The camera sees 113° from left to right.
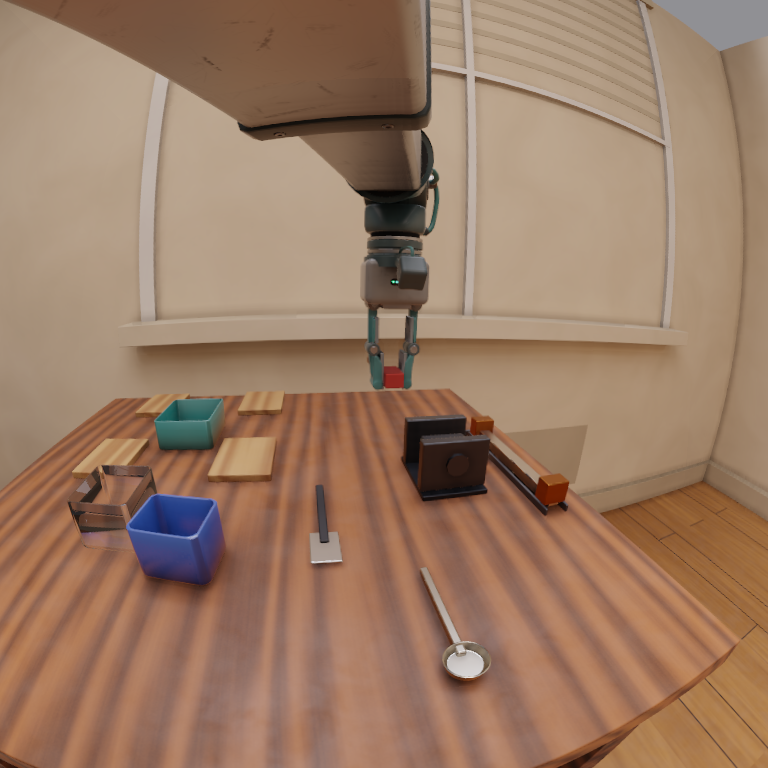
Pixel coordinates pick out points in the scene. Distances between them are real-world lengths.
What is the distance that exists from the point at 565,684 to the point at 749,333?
2321 mm

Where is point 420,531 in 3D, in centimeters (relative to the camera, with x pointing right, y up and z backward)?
(4.0, -16.4, -41.0)

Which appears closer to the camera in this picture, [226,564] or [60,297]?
[226,564]

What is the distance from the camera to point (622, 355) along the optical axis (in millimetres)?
1398

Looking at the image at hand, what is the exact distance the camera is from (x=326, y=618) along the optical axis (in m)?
0.28

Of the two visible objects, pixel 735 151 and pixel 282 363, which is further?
pixel 735 151

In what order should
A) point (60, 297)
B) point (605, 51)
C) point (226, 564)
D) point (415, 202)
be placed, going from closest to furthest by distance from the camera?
point (226, 564)
point (415, 202)
point (60, 297)
point (605, 51)

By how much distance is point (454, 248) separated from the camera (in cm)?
115.7

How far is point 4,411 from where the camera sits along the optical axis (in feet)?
3.19

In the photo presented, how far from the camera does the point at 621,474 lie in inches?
62.24

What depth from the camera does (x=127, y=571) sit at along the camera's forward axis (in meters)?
0.30

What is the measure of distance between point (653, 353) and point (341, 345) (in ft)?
4.42

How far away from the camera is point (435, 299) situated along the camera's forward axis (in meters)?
1.19

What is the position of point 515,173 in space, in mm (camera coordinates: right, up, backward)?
(440, 705, -1123)

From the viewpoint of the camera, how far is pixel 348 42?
0.07 meters

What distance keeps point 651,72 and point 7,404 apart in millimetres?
3046

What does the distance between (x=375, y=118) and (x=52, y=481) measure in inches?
24.79

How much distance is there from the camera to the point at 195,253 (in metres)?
1.01

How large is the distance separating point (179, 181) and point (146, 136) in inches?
7.90

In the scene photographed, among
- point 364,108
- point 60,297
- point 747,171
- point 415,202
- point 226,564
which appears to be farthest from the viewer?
point 747,171

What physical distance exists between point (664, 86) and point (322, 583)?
7.351 ft

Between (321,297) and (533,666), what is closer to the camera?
(533,666)

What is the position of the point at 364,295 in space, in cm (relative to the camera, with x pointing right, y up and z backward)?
(-2.1, 9.6, -41.5)
